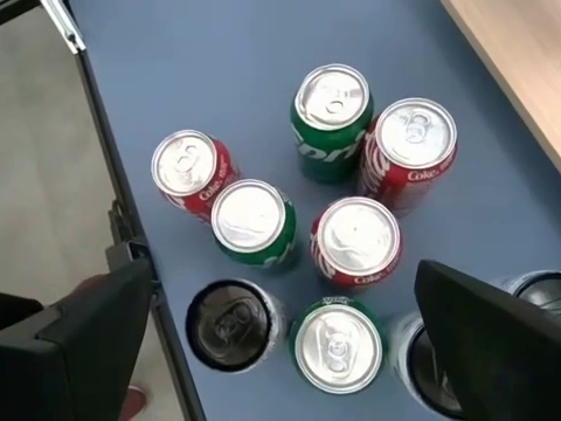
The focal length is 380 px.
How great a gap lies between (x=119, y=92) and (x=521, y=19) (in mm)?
435

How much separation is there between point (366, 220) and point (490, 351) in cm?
18.6

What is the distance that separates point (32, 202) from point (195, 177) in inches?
55.37

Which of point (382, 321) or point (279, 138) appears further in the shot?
point (279, 138)

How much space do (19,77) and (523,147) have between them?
1.835 metres

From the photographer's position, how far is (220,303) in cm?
23.1

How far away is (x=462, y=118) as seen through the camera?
1.302 feet

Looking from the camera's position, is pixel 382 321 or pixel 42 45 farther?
pixel 42 45

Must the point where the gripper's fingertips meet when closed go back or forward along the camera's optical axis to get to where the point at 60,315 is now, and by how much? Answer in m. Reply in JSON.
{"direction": "back", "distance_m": 0.042}

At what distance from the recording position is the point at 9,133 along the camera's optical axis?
4.816 ft

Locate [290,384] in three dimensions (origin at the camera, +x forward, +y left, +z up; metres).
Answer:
(0.353, -0.009, -0.162)

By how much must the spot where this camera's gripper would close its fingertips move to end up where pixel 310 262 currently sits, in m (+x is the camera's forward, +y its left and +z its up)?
(0.268, -0.026, -0.032)

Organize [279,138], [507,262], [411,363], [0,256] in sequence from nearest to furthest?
1. [411,363]
2. [507,262]
3. [279,138]
4. [0,256]

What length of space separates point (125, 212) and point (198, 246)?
3.76 inches

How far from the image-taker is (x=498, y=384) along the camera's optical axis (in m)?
0.078

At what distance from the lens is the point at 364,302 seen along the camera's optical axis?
364 millimetres

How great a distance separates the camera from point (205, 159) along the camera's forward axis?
290 millimetres

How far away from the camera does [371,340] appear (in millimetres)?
243

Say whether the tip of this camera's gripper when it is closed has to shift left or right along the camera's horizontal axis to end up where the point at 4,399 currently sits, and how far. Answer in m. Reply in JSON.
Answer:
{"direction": "left", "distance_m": 0.041}

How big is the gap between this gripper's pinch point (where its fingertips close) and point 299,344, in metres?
0.152

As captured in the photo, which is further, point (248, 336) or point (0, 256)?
point (0, 256)

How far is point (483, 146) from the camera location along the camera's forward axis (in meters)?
0.387

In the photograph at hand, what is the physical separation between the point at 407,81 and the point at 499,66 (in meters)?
0.084

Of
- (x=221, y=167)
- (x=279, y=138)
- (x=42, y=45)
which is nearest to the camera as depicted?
(x=221, y=167)

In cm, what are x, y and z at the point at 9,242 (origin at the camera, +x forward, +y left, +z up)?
(134.8, 101.9, -12.1)

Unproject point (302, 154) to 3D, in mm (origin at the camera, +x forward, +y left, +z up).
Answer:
(349, -19, 50)

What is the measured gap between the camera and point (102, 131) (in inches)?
17.70
